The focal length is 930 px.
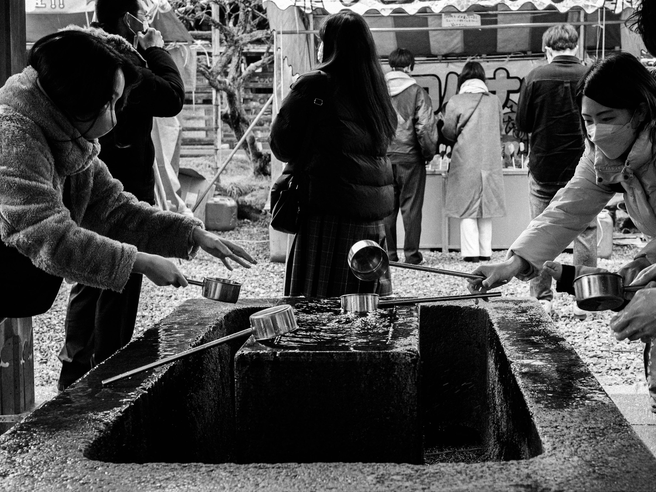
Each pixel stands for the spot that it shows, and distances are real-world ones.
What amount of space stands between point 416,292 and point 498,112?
2421mm

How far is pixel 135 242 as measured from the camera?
311cm

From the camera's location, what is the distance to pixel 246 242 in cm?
1150

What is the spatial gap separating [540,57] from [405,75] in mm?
3762

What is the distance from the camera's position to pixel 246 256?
3128mm

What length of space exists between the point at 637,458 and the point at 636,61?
1.63 meters

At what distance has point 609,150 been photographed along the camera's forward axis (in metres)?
2.99

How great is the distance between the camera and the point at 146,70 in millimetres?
4428

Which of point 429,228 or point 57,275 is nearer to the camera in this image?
point 57,275

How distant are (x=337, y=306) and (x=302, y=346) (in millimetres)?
711

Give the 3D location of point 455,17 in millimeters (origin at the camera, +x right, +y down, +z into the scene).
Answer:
(1468, -2623, 10577)

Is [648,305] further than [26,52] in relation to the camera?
No

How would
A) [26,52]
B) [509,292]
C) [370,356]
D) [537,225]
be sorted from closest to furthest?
[370,356] < [537,225] < [26,52] < [509,292]

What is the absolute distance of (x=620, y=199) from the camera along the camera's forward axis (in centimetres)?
1071

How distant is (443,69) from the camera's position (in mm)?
11811

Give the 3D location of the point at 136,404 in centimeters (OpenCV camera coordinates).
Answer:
(-43, 36, 214)

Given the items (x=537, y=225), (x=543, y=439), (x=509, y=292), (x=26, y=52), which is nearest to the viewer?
(x=543, y=439)

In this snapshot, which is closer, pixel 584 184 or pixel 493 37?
pixel 584 184

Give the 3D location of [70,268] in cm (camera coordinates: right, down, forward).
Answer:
(-69, 6, 255)

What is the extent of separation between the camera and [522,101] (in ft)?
23.0

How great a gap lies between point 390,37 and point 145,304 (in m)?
5.04

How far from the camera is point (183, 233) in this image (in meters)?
3.11

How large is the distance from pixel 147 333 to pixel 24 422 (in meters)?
0.87
